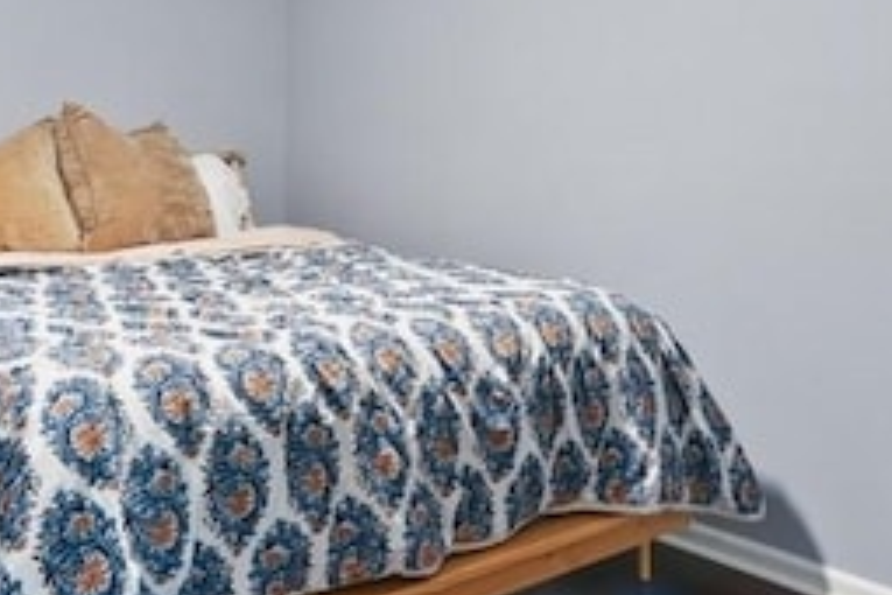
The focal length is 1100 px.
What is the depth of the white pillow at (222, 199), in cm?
387.3
